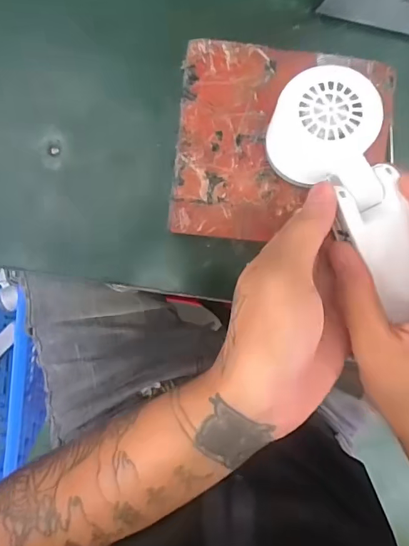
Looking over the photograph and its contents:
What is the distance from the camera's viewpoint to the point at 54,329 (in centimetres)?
48.8

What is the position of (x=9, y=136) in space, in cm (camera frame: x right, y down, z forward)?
(-14.4, -10.0, 31.0)

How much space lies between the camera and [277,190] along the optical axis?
30.7cm

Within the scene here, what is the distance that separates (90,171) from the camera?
32.9 cm

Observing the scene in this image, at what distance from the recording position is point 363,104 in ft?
0.82

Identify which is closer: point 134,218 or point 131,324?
point 134,218

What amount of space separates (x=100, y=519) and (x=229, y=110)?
269mm

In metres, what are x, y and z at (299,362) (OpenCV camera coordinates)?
(0.049, 0.046, 0.236)

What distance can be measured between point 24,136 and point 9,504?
0.827 ft

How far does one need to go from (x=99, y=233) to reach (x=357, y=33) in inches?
9.94

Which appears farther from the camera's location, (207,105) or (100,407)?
(100,407)

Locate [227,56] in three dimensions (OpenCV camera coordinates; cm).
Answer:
(1.5, -14.4, 28.9)

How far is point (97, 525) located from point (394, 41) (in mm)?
401

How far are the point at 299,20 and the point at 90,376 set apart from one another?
39.6 cm

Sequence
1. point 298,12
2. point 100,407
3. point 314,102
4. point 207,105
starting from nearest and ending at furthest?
point 314,102, point 207,105, point 298,12, point 100,407

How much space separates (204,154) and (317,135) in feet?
0.26

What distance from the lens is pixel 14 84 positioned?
312 millimetres

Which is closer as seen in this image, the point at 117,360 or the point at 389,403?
the point at 389,403

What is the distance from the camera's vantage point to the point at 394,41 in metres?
0.35

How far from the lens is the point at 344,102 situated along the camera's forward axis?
0.25 metres

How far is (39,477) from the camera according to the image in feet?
0.92

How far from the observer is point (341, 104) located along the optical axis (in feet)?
0.81

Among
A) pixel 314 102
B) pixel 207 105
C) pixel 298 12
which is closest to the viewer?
pixel 314 102
